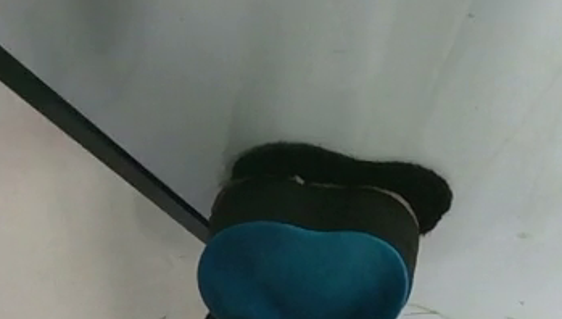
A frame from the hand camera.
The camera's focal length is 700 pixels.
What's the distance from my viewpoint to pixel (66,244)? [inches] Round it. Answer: 7 in.
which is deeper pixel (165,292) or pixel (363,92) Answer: Pixel (165,292).
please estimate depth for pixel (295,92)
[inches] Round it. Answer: 5 in.
